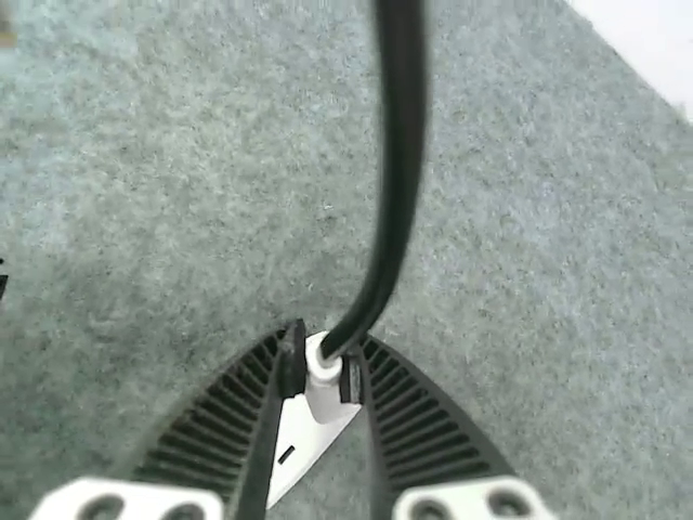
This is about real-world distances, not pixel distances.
The distance from the point at (319, 260) to the point at (545, 354) is 0.11 metres.
The distance from the point at (233, 121) to the point at (135, 337) is 0.11 metres.
The distance from the point at (517, 326) to the point at (36, 329) is 0.20 metres.
